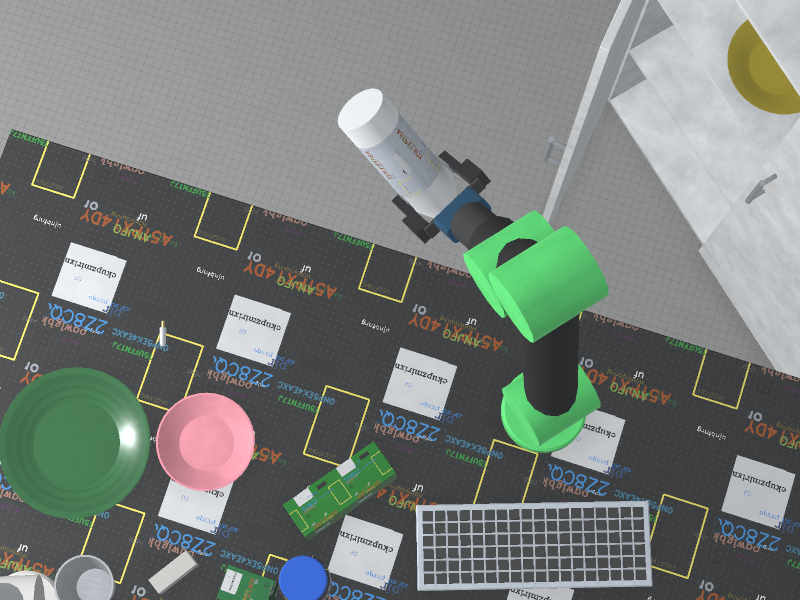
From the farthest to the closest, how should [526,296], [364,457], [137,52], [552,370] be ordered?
[137,52]
[364,457]
[552,370]
[526,296]

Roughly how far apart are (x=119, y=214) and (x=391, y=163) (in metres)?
0.548

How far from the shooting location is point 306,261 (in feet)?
9.241

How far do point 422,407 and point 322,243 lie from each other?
12.06 inches

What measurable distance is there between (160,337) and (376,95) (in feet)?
1.881

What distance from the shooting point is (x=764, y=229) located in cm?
317.6

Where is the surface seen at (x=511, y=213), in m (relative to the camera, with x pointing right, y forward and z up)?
(0.230, 3.661, 0.178)

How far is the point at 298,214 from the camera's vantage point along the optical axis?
3660 millimetres

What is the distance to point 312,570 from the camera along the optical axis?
2621 mm

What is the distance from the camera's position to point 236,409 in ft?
9.021

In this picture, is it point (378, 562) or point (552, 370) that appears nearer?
point (552, 370)

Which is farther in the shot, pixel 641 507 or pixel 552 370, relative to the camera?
pixel 641 507

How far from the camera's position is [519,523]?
8.927 feet

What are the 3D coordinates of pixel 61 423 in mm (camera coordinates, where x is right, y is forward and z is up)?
(-526, 2762, -192)

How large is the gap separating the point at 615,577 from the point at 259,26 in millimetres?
1565

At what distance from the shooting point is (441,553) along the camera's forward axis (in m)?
2.712

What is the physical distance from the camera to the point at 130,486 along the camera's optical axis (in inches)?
107.31

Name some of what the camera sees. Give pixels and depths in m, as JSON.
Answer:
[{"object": "box", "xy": [340, 491], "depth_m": 2.645}, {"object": "block", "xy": [173, 572], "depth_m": 2.687}]
